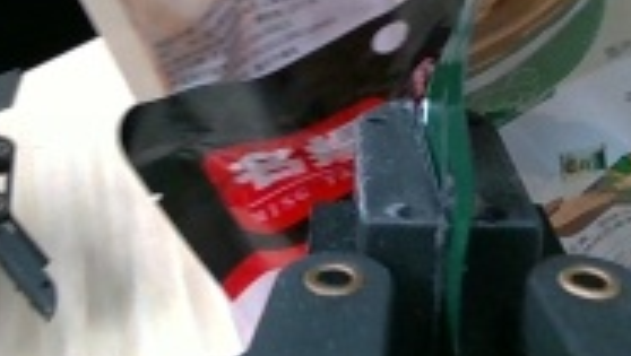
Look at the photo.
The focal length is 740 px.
What's the distance to the spot at pixel (242, 296) from the camera position? Answer in millimeters.
Answer:
around 189 mm
distance camera the spot at pixel (303, 38)
Answer in millimeters.
Answer:
around 215 mm
Camera-to-spot at pixel (371, 218) range? Answer in millimeters.
Answer:
around 80 mm
